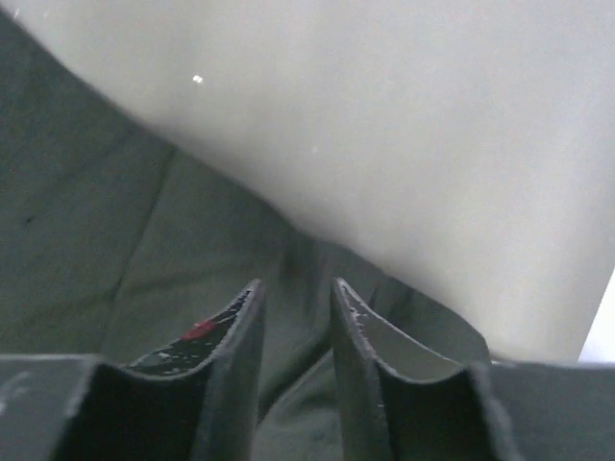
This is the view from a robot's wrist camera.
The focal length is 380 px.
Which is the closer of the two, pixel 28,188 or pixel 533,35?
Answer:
Pixel 28,188 is nearer.
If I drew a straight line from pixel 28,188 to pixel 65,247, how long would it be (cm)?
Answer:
About 3.0 centimeters.
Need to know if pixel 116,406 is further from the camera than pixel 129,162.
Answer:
No.
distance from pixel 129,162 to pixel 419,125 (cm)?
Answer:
Somewhere around 15.6 centimeters.
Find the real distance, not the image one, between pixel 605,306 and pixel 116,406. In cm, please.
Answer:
My estimate is 35.1 centimeters.
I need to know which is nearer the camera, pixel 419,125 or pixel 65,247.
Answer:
It looks like pixel 65,247 is nearer.
